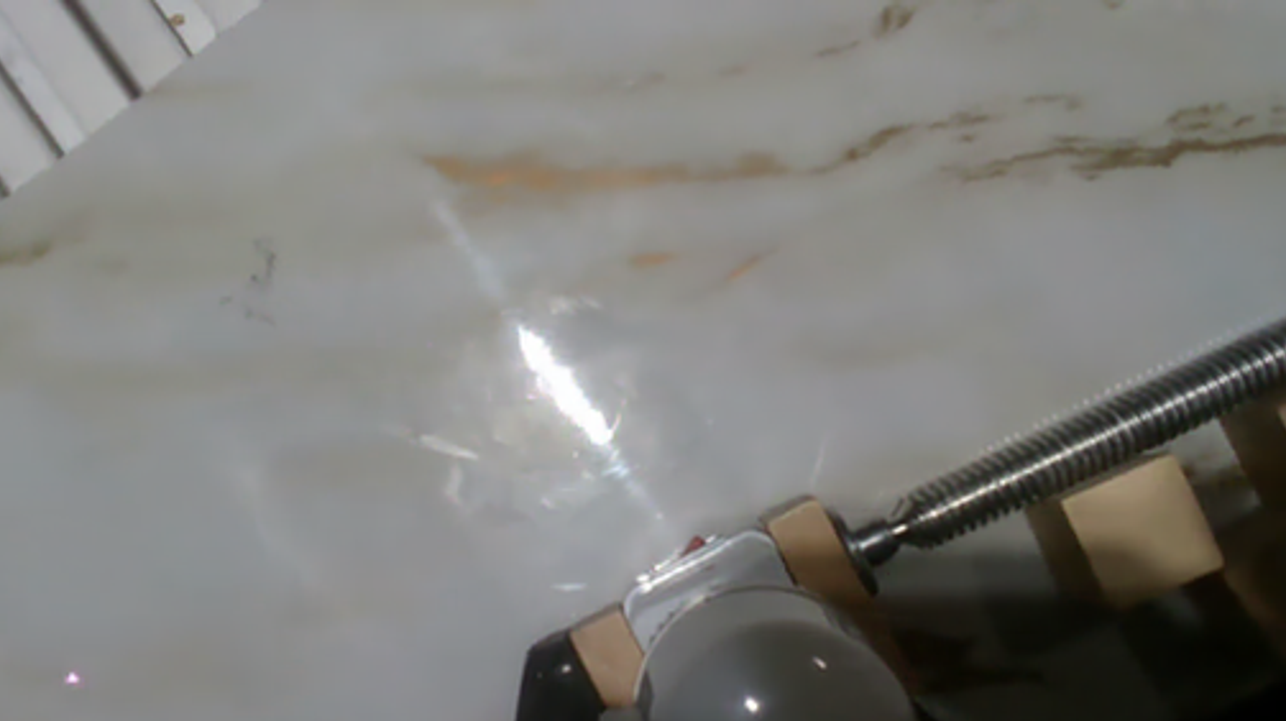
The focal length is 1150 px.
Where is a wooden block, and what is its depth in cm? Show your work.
Position in the image: (1126, 538)
Edge pixels: (1102, 481), (1150, 597)
Apparent size = √((1150 − 1102)² + (597 − 481)²) = 126 px
Real size ≈ 3.0 cm
Distance from the camera = focal length × real size / apparent size = 1150 × 3.0 / 126 = 27.4 cm
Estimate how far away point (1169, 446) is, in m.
0.305
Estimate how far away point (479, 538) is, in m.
0.314
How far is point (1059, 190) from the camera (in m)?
0.308
